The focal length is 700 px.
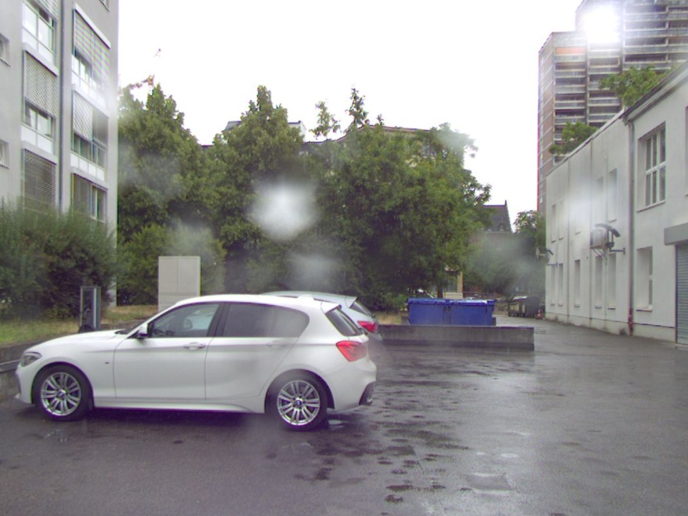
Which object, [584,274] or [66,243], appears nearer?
[66,243]

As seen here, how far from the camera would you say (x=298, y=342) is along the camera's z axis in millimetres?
7636

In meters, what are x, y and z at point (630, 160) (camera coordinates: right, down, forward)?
(11.39, -3.72, 29.34)

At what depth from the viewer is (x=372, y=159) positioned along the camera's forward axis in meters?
26.7

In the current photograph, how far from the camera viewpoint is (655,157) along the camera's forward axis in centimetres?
2773

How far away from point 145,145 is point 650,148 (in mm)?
26442

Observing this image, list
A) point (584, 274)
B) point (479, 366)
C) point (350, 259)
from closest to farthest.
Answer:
point (479, 366) < point (350, 259) < point (584, 274)

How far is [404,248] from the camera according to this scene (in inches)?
1102

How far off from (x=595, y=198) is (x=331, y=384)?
97.2 feet

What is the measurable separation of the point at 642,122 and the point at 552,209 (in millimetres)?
15409

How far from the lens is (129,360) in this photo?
7.58 meters

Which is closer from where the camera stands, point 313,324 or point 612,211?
point 313,324

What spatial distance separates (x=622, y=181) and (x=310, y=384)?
26.0 m

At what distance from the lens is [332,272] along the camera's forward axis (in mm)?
26391

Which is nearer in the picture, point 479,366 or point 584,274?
point 479,366

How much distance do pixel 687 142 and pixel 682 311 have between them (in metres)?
5.33

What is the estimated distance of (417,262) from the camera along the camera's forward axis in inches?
1066

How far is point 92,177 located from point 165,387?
22924mm

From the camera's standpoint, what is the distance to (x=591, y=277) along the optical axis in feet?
114

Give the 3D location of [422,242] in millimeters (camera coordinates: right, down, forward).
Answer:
(2987, -554, 27558)

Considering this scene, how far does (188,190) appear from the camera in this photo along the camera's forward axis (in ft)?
137

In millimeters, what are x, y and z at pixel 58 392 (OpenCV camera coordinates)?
(-3213, 1457, 7575)

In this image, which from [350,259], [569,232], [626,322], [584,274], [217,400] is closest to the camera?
[217,400]
